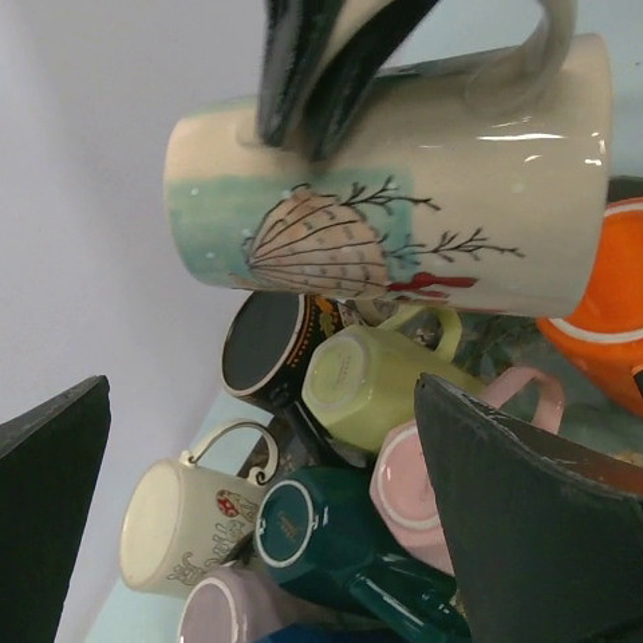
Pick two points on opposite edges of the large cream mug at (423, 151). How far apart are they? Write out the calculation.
Actual span: about 13.7 cm
Endpoints: (170, 140), (608, 160)
Span in pixels = sqrt((608 - 170)^2 + (160 - 140)^2) = 438 px
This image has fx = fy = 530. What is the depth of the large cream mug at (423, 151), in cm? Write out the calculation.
Depth = focal length * actual span / span in pixels = 530 * 13.7 / 438 = 16.6 cm
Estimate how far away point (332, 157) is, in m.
0.159
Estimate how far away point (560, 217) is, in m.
0.146
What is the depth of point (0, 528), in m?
0.089
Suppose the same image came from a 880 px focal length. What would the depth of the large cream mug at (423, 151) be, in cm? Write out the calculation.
Depth = focal length * actual span / span in pixels = 880 * 13.7 / 438 = 27.5 cm
